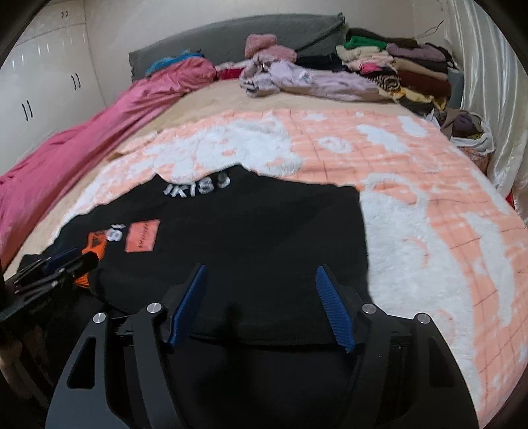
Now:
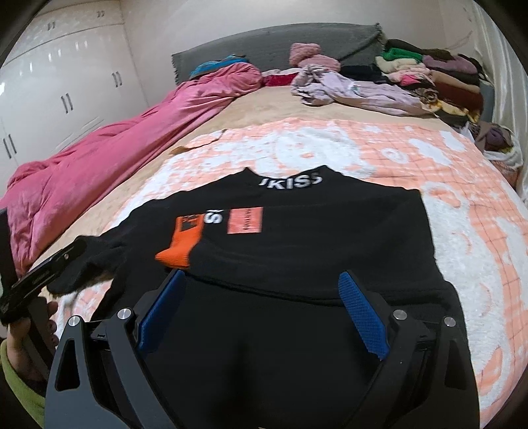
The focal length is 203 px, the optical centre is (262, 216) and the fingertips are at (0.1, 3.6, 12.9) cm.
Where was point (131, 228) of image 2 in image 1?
[60, 246]
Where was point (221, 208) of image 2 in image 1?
[124, 222]
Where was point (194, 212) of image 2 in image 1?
[103, 227]
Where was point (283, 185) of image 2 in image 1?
[186, 193]
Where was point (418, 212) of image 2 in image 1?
[351, 217]
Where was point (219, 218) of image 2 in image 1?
[120, 235]
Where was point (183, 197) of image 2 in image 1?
[101, 211]
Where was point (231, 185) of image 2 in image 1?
[140, 195]
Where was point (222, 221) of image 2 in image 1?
[121, 238]
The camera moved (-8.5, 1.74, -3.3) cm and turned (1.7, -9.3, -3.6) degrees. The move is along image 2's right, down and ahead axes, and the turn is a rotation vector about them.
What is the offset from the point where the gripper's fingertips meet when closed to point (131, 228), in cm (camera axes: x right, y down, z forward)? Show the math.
Same point in image 1: (60, 246)
Lens distortion: too large to triangulate
Estimated depth ~ 28.5 cm
Right of the camera ~ -21.9 cm
Down from the camera ~ 1.9 cm
From the fingertips = (right, down, depth) - fingertips = (-21.9, 1.9, 28.5) - (0.1, 3.6, 12.9) = (-22.0, -1.7, 15.6) cm
Is that point where the fingertips would close? no
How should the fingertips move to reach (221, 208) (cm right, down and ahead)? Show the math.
Same point in image 1: (124, 222)
Lens distortion: too large to triangulate
Estimated depth ~ 28.4 cm
Right of the camera = (x - centre x) * depth / focal length = (221 - 262) * 28.4 / 203 = -5.7 cm
Down from the camera = (y - centre y) * depth / focal length = (208 - 216) * 28.4 / 203 = -1.1 cm
From the fingertips = (right, down, depth) - fingertips = (-5.7, -1.1, 28.4) - (0.1, 3.6, 12.9) = (-5.8, -4.7, 15.5) cm
Is that point where the fingertips would close? no
